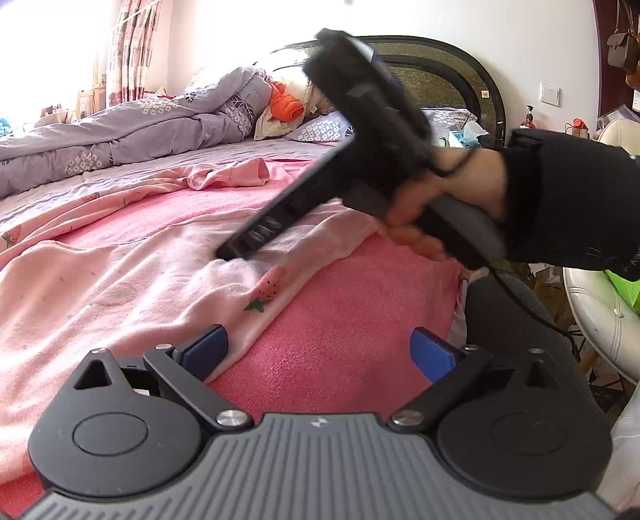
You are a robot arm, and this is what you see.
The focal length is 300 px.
Query: Pick the nearer of point 357,416 and point 386,139.
Result: It's point 357,416.
Query: How far does the camera sit from point 225,452? No need to be exact.
Result: The camera is 0.05 meters from point 225,452.
Query: How far is point 188,85 from where the picture was taken? No need to be exact.
Result: The depth is 1.76 meters.
Query: Depth estimate for point 523,181, please. No need to be exact.
Result: Somewhere near 0.16 meters.
Query: What is the distance between point 357,416 and point 351,156, measured point to point? No need to be exact.
Result: Approximately 0.14 meters.
Query: What's the camera depth reading for point 269,352? No need to be exact.
Result: The camera is 0.14 meters from point 269,352.
Query: What's the distance to point 351,156 from the camera position? No need to be exact.
Result: Depth: 0.16 meters.
